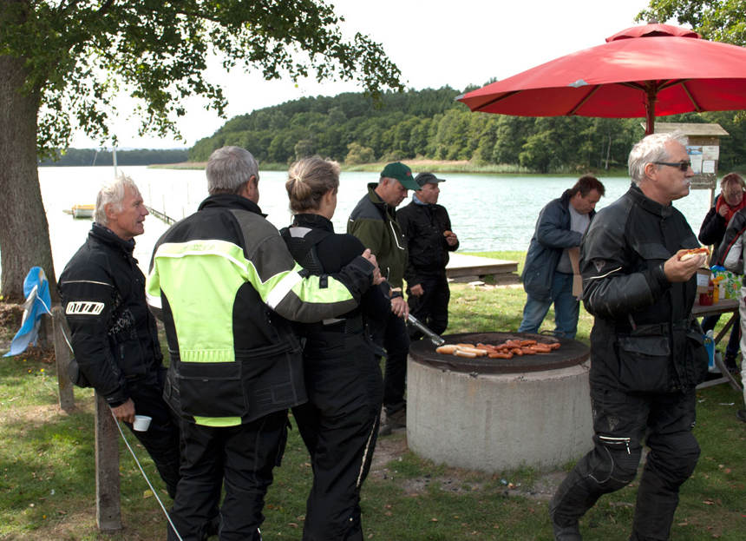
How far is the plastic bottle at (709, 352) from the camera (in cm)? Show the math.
Edge pixels: (708, 330), (713, 370)
True size ≈ 37.5 cm
Size in pixels = √((713 - 708)² + (370 - 330)²) = 40 px
Focal length ≈ 670 px
Distance = focal length × true size / size in pixels = 670 × 37.5 / 40 = 628.1 cm
